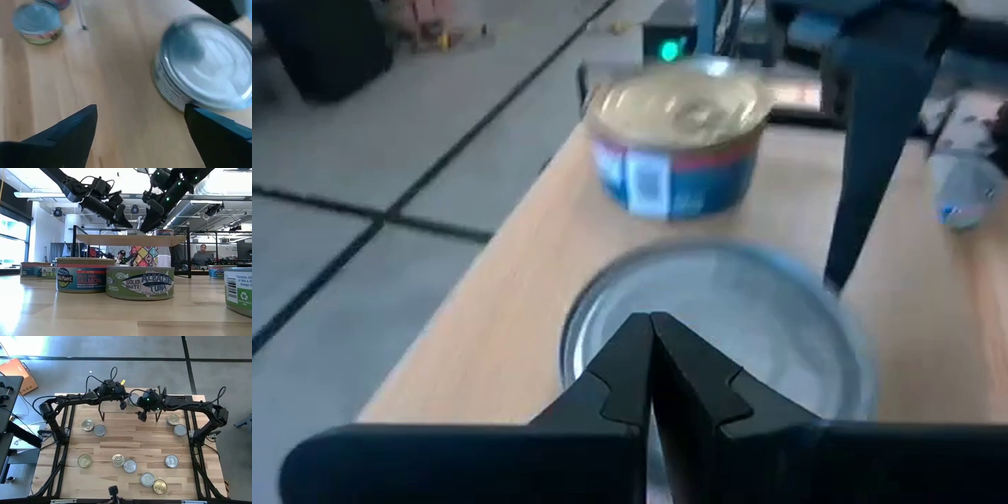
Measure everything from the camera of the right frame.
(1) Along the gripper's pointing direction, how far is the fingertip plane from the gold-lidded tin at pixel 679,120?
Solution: Approx. 115 mm.
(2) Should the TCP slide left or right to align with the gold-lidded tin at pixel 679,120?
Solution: right
